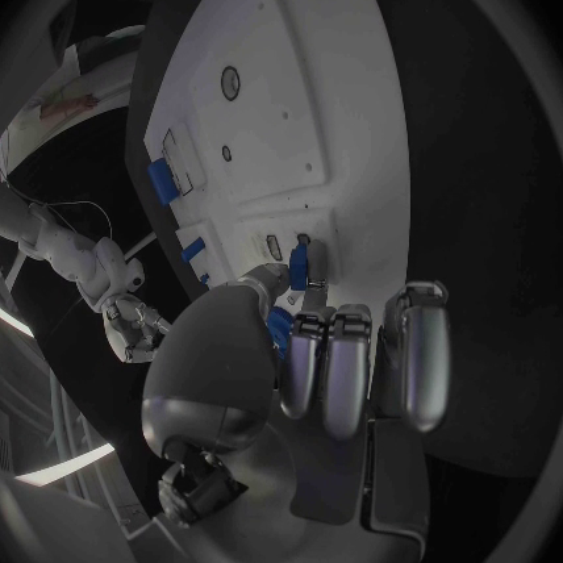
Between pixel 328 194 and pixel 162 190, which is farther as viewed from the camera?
pixel 162 190

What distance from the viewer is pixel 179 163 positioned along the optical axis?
0.185 meters

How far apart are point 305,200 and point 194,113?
153 mm

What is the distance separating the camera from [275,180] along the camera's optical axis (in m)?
0.129

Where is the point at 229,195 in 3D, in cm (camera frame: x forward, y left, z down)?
(17.2, 5.3, -7.2)

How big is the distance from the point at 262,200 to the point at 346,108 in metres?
0.099

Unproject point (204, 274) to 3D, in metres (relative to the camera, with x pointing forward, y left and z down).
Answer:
(0.329, 0.149, -0.012)

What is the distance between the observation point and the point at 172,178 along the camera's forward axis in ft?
0.772

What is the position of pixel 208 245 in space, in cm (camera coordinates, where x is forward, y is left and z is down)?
(25.5, 11.0, -4.4)

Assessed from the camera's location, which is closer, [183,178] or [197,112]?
[197,112]

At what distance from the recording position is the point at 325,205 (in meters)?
0.125

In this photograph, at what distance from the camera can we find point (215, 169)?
17.9 cm

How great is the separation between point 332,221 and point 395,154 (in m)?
0.056

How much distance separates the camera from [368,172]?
94 mm

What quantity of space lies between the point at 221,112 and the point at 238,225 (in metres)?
0.094

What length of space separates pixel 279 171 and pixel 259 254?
0.084 m

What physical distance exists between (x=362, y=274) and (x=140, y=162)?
53.4cm

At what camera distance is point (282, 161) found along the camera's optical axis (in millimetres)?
117

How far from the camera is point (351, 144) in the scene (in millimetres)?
92

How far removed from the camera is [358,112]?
0.079 m

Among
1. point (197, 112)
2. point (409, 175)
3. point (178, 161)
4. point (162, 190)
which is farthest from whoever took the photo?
point (162, 190)

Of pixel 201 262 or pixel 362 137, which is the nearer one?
pixel 362 137

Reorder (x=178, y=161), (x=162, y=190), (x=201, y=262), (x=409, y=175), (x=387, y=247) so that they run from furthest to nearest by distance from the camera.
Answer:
1. (x=201, y=262)
2. (x=162, y=190)
3. (x=178, y=161)
4. (x=387, y=247)
5. (x=409, y=175)
